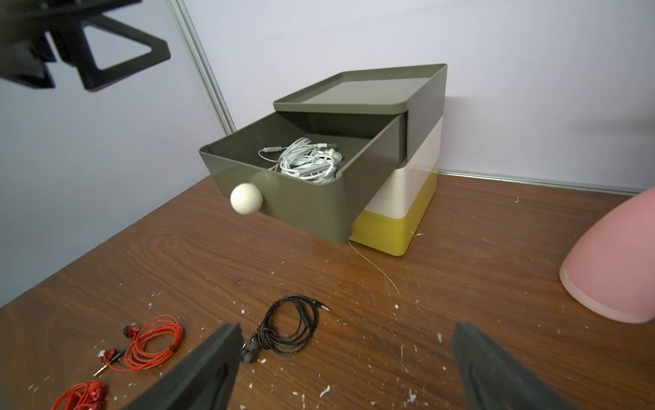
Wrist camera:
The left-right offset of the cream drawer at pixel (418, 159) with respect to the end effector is 10.9 cm to the right.
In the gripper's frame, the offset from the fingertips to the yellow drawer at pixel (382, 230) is 6.4 cm to the right, 9.7 cm down and 23.1 cm forward.
